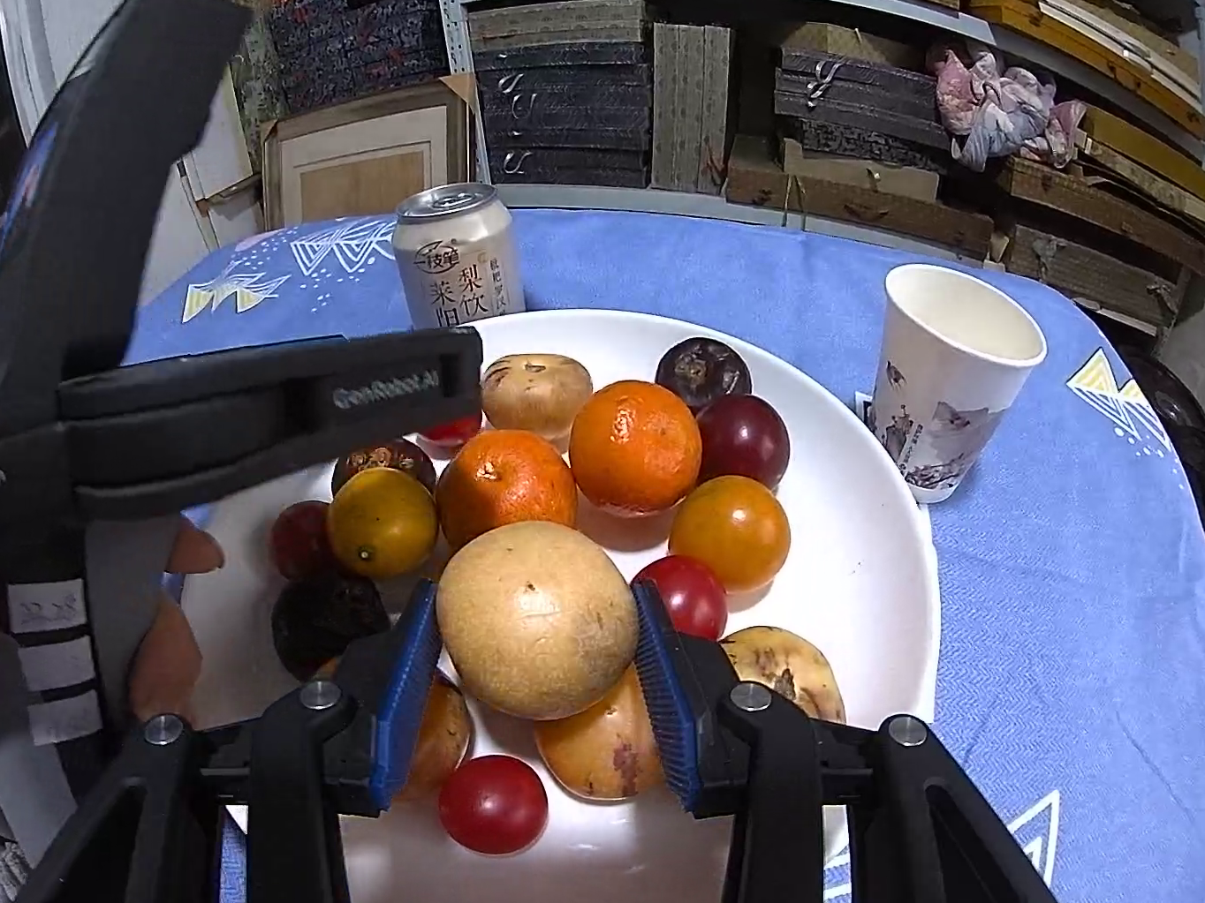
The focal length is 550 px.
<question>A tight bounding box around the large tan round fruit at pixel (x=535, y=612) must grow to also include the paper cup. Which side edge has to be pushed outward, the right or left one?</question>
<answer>Right.</answer>
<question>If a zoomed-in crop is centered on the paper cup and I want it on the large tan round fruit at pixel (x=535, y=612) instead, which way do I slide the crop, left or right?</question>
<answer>Left.</answer>
